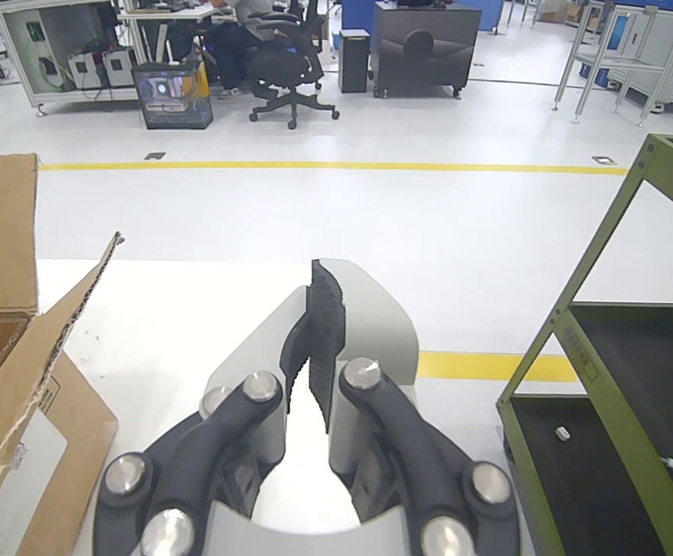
For the log: distance between point (399, 476) and point (253, 24) (cm)? Number only.
=> 278
Estimate, in the real 3D scene, the distance from the green cart at (572, 282) to point (179, 143). (Unit: cm) Number only. If it isn't there, say 'n/a'.
=> 251
closest to cam between point (531, 304) and point (492, 158)?
=> point (531, 304)
